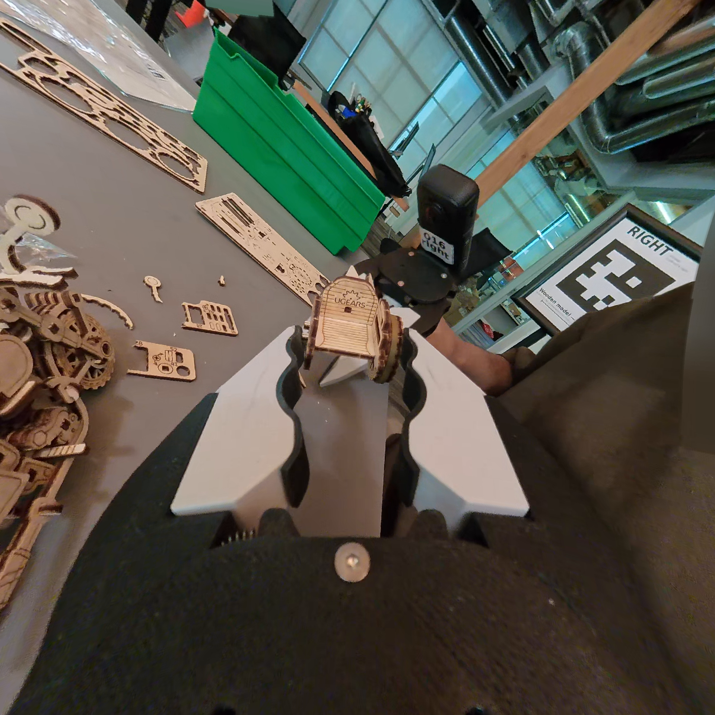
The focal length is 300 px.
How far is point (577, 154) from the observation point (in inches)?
169.64

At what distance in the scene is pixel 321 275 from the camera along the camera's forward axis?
392mm

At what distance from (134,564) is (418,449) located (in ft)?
0.197

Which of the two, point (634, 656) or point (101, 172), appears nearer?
point (634, 656)

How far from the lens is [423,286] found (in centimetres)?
27.0

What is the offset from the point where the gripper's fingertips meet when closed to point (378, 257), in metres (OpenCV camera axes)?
(0.021, -0.082, 0.137)

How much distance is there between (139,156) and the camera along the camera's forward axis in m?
0.271

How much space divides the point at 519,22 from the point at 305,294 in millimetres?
5522

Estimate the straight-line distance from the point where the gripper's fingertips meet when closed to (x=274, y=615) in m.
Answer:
0.121

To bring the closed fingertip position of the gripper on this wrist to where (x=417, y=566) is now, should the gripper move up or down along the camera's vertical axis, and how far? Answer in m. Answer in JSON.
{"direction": "down", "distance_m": 0.049}

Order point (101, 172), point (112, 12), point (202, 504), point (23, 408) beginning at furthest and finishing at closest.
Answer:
point (112, 12), point (101, 172), point (23, 408), point (202, 504)

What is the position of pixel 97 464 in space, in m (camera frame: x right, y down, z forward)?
(-0.105, 0.043, 0.122)

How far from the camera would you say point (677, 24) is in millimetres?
2011

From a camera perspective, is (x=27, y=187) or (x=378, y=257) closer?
(x=27, y=187)

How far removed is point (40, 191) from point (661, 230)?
3.230 ft

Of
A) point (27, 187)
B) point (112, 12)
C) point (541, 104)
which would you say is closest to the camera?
point (27, 187)

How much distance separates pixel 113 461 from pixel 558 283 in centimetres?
90.2

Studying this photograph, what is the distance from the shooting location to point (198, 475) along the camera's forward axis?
68 millimetres

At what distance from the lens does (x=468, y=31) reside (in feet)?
14.863

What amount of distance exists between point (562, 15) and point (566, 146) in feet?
5.730

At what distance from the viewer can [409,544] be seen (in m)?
0.053

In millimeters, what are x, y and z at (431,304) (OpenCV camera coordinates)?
(66, -47, 266)

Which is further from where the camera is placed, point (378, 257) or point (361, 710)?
point (378, 257)

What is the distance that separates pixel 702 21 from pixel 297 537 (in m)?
3.190

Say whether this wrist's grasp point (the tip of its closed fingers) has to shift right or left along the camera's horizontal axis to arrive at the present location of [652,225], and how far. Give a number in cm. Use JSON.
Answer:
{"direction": "right", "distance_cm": 64.9}

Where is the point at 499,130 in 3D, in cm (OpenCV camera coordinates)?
(234.5, -375.1, 496.5)

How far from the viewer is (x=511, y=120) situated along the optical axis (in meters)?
4.596
